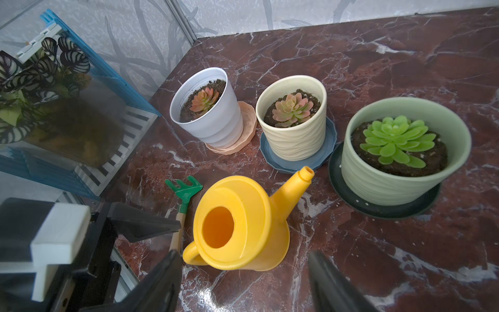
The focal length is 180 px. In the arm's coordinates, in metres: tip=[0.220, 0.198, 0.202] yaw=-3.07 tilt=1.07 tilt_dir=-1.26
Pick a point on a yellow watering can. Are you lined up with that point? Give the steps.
Yellow watering can: at (241, 230)
Going straight down, the gripper lands at: (298, 269)
Gap right in the image ≈ -0.034 m
Gap up in the image ≈ 0.029 m
Image right, in the arm's axes = (cos(yaw), sin(yaw)) = (cos(-3.07), sin(-3.07)) = (-0.997, -0.072)
Image up, in the arm's axes = (-sin(yaw), cos(yaw)) = (0.072, -0.997)
Move = gap right · image right + gap up · image up = -0.034 · (-0.997, -0.072) + 0.029 · (0.072, -0.997) = (0.036, -0.026) m
Goal = tip + move = (0.220, 0.198) + (0.036, -0.026) = (0.256, 0.172) m
Length of the move = √(0.036² + (-0.026)²) = 0.044 m
Lined up (within 0.02 m)? 0.044 ≥ 0.02, so no
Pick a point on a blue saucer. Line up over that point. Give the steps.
Blue saucer: at (288, 167)
Going straight down, the gripper lands at: (298, 269)
Gap right in the image ≈ 0.006 m (measured parallel to the ground, though from here the point appears left of the landing spot)
Gap up in the image ≈ 0.147 m
Image right, in the arm's axes = (cos(yaw), sin(yaw)) = (cos(-3.07), sin(-3.07)) = (-0.997, -0.072)
Image up, in the arm's axes = (-sin(yaw), cos(yaw)) = (0.072, -0.997)
Move = gap right · image right + gap up · image up = 0.006 · (-0.997, -0.072) + 0.147 · (0.072, -0.997) = (0.005, -0.147) m
Goal = tip + move = (0.220, 0.198) + (0.005, -0.147) = (0.225, 0.051) m
Length of the move = √(0.005² + (-0.147)²) = 0.147 m
Lined up to begin with (within 0.02 m)? 0.147 ≥ 0.02, so no
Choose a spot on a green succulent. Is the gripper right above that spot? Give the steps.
Green succulent: at (395, 135)
Going straight down, the gripper lands at: (298, 269)
Gap right in the image ≈ 0.137 m
Gap up in the image ≈ 0.119 m
Image right, in the arm's axes = (cos(yaw), sin(yaw)) = (cos(-3.07), sin(-3.07)) = (-0.997, -0.072)
Image up, in the arm's axes = (-sin(yaw), cos(yaw)) = (0.072, -0.997)
Move = gap right · image right + gap up · image up = 0.137 · (-0.997, -0.072) + 0.119 · (0.072, -0.997) = (-0.128, -0.129) m
Goal = tip + move = (0.220, 0.198) + (-0.128, -0.129) = (0.092, 0.069) m
Length of the move = √((-0.128)² + (-0.129)²) = 0.182 m
Lined up (within 0.02 m)? 0.182 ≥ 0.02, so no
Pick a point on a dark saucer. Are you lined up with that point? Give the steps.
Dark saucer: at (401, 211)
Going straight down, the gripper lands at: (298, 269)
Gap right in the image ≈ 0.140 m
Gap up in the image ≈ 0.059 m
Image right, in the arm's axes = (cos(yaw), sin(yaw)) = (cos(-3.07), sin(-3.07)) = (-0.997, -0.072)
Image up, in the arm's axes = (-sin(yaw), cos(yaw)) = (0.072, -0.997)
Move = gap right · image right + gap up · image up = 0.140 · (-0.997, -0.072) + 0.059 · (0.072, -0.997) = (-0.135, -0.069) m
Goal = tip + move = (0.220, 0.198) + (-0.135, -0.069) = (0.085, 0.129) m
Length of the move = √((-0.135)² + (-0.069)²) = 0.152 m
Lined up (within 0.02 m)? 0.152 ≥ 0.02, so no
